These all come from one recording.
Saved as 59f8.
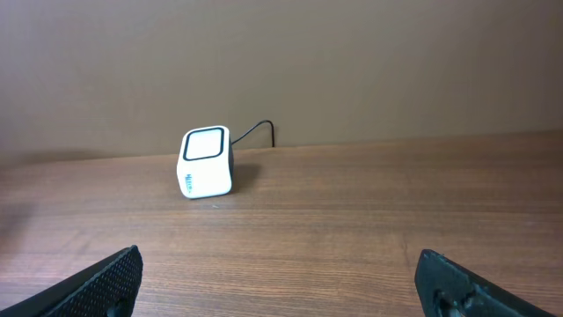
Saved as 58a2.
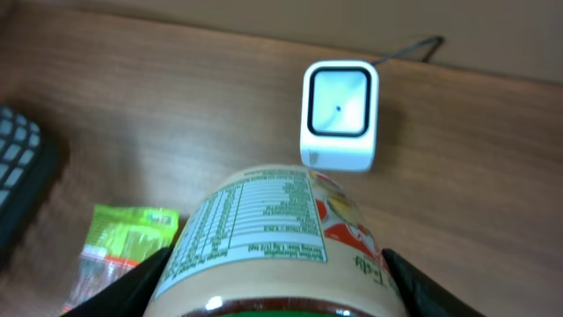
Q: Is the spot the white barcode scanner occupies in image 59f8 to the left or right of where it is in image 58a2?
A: Left.
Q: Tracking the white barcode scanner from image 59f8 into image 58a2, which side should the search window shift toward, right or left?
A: Right.
